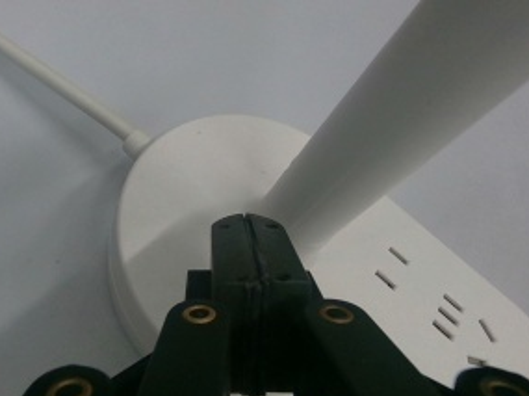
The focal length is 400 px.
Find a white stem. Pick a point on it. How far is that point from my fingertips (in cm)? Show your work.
Where the fingertips would meet: pixel (240, 250), depth ≈ 11.4 cm
White stem: pixel (470, 47), depth ≈ 6.0 cm
Ahead = object depth − fingertip depth = 6.0 − 11.4 = -5.4 cm
Right of the fingertips ≈ 3.0 cm
Down from the fingertips ≈ -3.4 cm
Distance = √(ahead² + right² + down²) = √((-5.4)² + 3.0² + (-3.4)²) = 7.1 cm
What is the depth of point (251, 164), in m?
0.138
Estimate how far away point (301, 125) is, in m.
0.203
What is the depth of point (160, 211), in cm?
11.9
